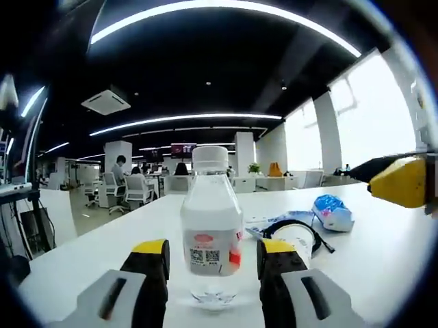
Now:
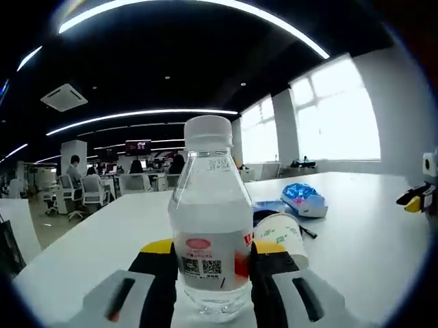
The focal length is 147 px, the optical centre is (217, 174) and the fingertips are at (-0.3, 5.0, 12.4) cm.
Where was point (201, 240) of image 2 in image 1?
[206, 236]
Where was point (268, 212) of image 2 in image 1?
[292, 221]
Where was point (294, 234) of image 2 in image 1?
[303, 245]
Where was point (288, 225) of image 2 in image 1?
[299, 236]
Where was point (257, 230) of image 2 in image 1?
[272, 238]
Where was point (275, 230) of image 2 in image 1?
[286, 240]
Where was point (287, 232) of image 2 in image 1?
[296, 243]
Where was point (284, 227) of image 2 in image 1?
[295, 237]
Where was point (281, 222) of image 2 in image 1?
[294, 233]
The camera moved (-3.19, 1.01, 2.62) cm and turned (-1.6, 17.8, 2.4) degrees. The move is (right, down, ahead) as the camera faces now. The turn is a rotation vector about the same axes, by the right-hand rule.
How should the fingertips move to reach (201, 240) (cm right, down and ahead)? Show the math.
Match in image 1: (206, 236)
Lens distortion: small
Corrected for the turn = (206, 236) rotated by (1.6, -17.8, -2.4) degrees = (161, 237)
Disparity in x = 161 - 201 = -40 px
Pixels from centre = 161 - 217 = -56 px
Depth = (focal length · move right - pixels from centre · move ahead) / disparity = (147 · (-3.19) - (-56) · 2.62) / (-40) = (-468.93 - (-146.72)) / (-40) = -322.21 / (-40) = 8.1 cm
Right of the camera ≈ -0.9 cm
Down from the camera ≈ 4.0 cm
From the fingertips = (right, down, depth) - fingertips = (-0.9, 4.0, 8.1) - (-0.3, 5.0, 12.4) = (-0.6, -1.0, -4.3) cm
Would the fingertips close on that exact spot? maybe
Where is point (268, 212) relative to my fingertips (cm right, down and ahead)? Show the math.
Match in image 1: (292, 221)
Lens distortion: too large to triangulate
Depth by eye ≈ 32.5 cm
Right of the camera ≈ 12.2 cm
Down from the camera ≈ 9.0 cm
From the fingertips = (right, down, depth) - fingertips = (12.2, 9.0, 32.5) - (-0.3, 5.0, 12.4) = (12.5, 4.0, 20.1) cm
Would the fingertips close on that exact spot? no
